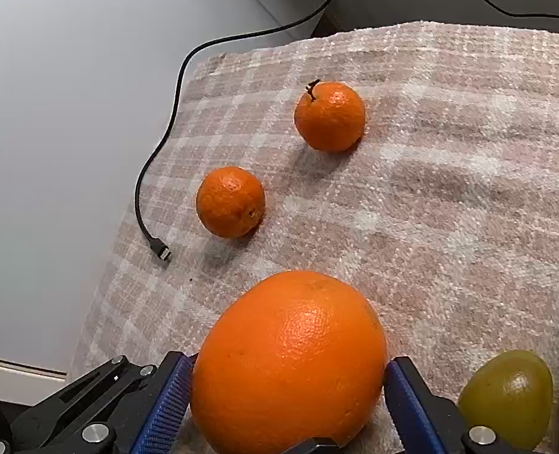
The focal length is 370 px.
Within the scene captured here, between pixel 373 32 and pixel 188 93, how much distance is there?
0.192 metres

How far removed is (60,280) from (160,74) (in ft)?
0.759

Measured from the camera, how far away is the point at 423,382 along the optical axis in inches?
3.61

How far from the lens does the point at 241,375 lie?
0.335 ft

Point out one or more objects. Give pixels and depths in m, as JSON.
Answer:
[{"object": "large orange", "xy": [289, 362], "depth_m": 0.100}, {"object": "green grape", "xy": [508, 407], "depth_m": 0.080}]

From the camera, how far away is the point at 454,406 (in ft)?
0.262

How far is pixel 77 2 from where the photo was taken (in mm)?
268

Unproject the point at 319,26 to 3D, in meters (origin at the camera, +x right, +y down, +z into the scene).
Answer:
(0.060, -0.317, 0.520)

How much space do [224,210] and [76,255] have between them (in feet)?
0.708

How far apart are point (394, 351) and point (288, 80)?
19.4 centimetres

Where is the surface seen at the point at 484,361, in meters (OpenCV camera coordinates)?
(0.074, 0.047, 0.113)

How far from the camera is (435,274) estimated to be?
13.8cm

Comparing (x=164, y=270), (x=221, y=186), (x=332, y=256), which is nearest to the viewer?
(x=332, y=256)

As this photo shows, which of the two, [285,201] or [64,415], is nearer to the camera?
[64,415]

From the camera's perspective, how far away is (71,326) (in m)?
0.327

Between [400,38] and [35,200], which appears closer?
[400,38]

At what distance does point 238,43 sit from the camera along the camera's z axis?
410mm

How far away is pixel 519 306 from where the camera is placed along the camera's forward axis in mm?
112
